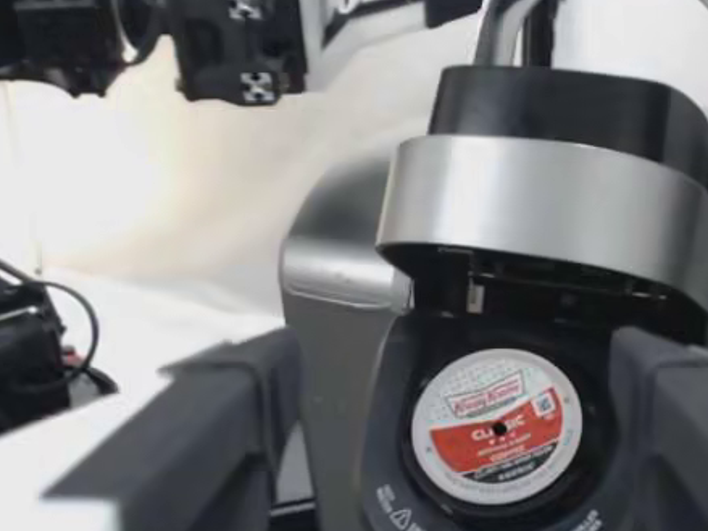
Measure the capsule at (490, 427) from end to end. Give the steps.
Physical size: about 5.1 cm
Edges: (412, 427), (581, 427)
Size in pixels = 581 - 412 = 169 px
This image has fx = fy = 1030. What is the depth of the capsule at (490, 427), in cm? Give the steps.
Distance from the camera = focal length * physical size / size in pixels = 1030 * 5.1 / 169 = 31.1 cm
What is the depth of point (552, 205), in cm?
27.5
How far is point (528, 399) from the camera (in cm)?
30.2
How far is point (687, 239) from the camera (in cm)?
29.1
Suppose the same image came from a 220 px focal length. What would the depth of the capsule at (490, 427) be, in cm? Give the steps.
Distance from the camera = focal length * physical size / size in pixels = 220 * 5.1 / 169 = 6.6 cm
